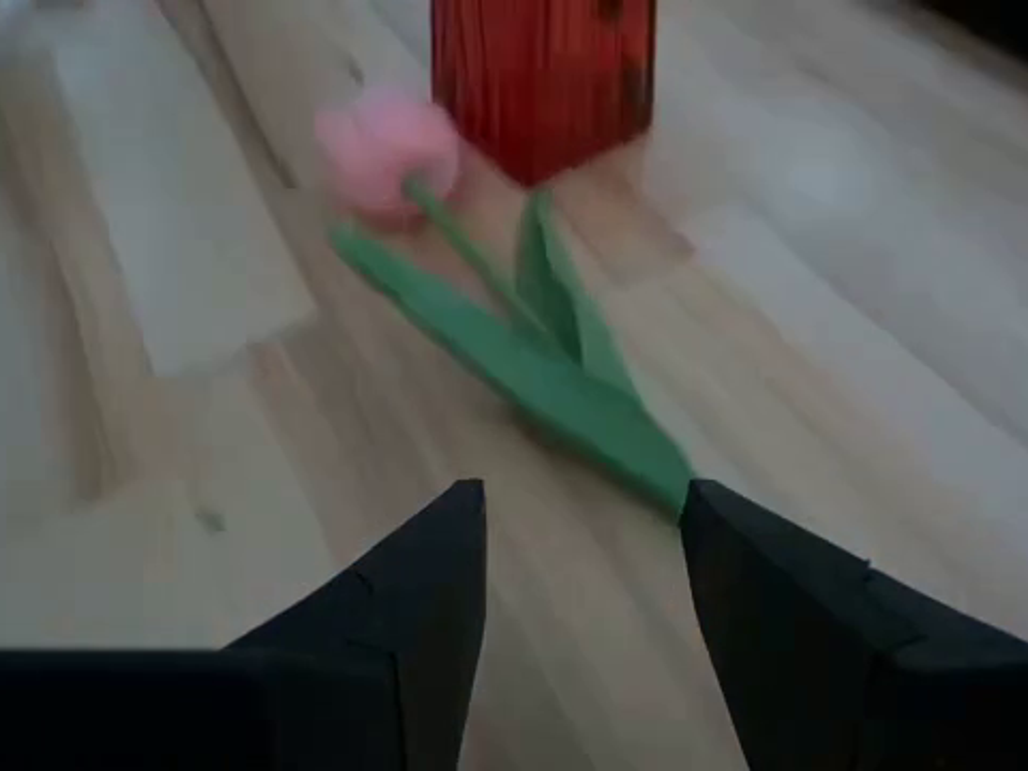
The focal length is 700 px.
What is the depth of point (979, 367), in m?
0.165
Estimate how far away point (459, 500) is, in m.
0.094
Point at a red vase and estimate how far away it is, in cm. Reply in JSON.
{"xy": [545, 63], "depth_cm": 17.8}
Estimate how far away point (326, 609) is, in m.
0.065
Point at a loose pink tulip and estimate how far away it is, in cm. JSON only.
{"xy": [388, 157], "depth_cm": 18.1}
